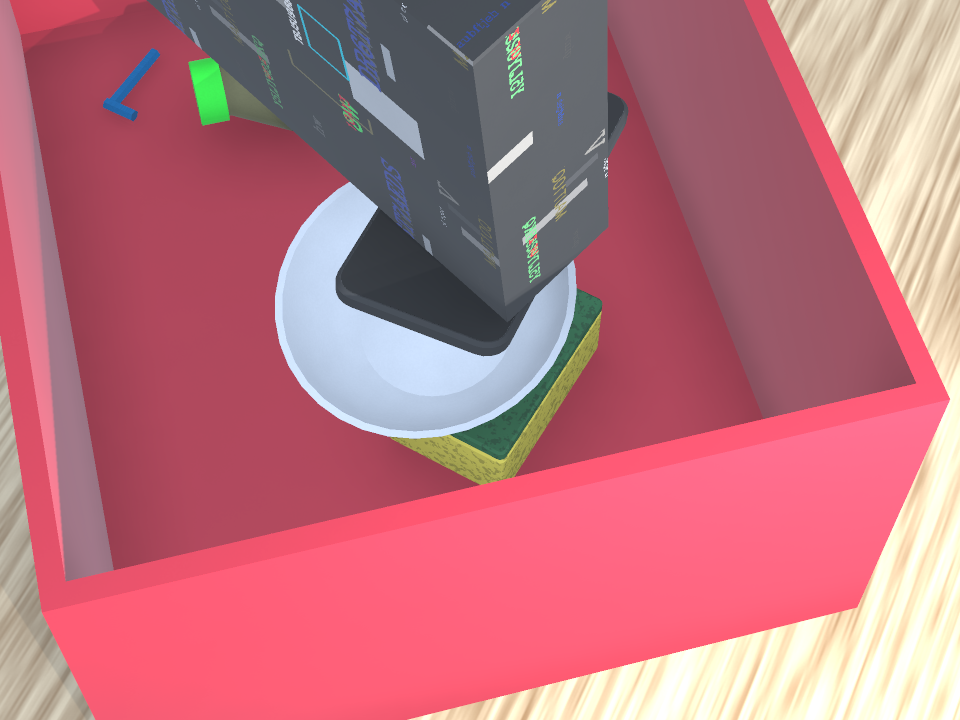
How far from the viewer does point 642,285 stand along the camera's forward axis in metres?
0.83

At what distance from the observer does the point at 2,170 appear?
2.159 ft

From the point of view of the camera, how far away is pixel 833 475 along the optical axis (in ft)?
2.06

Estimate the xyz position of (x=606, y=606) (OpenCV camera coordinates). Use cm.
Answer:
(4.7, 9.1, 67.6)

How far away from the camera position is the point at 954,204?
85.4cm

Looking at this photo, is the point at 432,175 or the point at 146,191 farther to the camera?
the point at 146,191

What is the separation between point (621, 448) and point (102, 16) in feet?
1.14

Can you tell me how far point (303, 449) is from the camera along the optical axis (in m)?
0.78

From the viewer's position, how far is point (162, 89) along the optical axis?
2.900 ft

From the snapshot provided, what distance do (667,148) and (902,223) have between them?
0.376ft

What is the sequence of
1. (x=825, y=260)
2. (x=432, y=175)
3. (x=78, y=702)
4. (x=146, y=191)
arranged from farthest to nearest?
(x=146, y=191) > (x=78, y=702) > (x=825, y=260) > (x=432, y=175)

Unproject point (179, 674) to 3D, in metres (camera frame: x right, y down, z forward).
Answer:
(-0.103, 0.108, 0.627)

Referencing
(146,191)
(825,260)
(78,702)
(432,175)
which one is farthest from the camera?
(146,191)

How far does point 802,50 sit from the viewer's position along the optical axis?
0.90m

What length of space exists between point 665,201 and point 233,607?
343 millimetres

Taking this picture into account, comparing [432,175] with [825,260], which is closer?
[432,175]

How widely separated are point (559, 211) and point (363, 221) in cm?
13.9

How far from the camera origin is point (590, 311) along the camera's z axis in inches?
30.47

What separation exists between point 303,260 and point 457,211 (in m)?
0.14

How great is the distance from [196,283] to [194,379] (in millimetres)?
51

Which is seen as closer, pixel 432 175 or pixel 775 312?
pixel 432 175

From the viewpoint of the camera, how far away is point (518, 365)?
73.9cm

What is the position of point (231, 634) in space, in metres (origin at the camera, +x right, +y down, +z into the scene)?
(-0.083, 0.092, 0.611)
